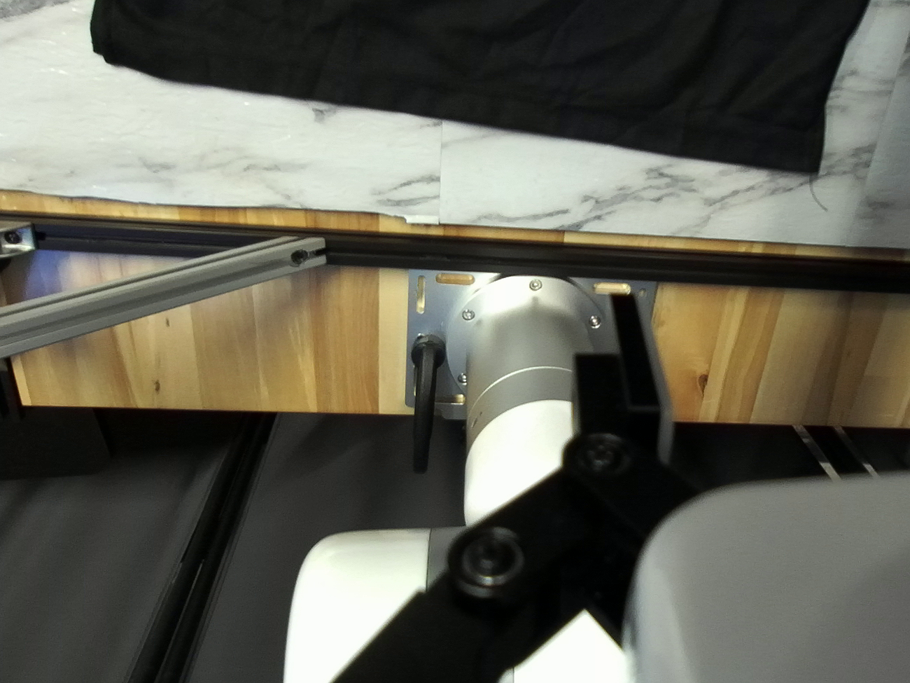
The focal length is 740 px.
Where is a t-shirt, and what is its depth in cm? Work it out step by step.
Location: (645, 38)
Opposite edges: (95, 49), (843, 49)
Apparent span = 843 - 95 = 748 px
Actual span ≈ 47.2 cm
Depth = focal length * actual span / apparent span = 740 * 47.2 / 748 = 46.7 cm
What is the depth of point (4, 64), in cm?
45.1
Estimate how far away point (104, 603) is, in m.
0.496
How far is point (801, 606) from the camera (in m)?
0.068
